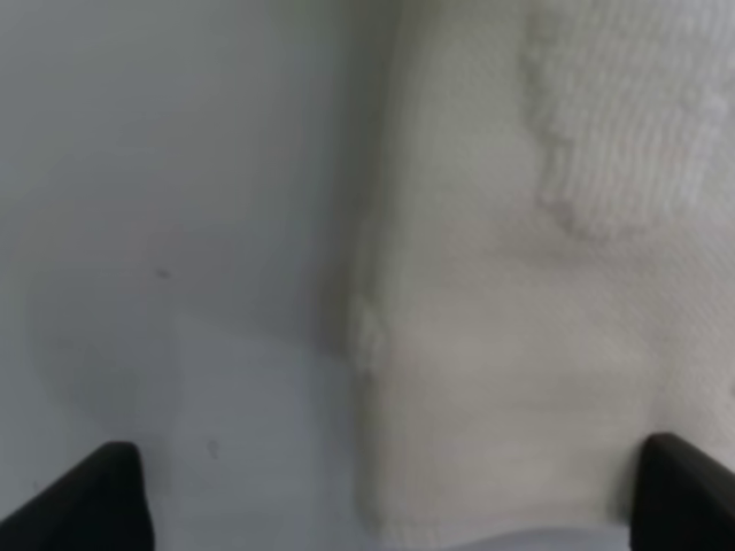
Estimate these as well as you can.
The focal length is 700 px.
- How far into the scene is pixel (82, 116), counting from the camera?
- 11.1 cm
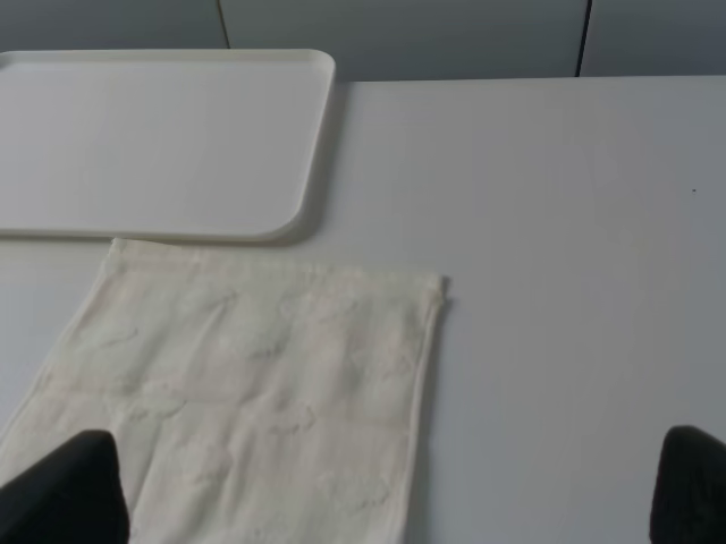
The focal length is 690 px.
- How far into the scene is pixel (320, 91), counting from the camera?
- 62.0 cm
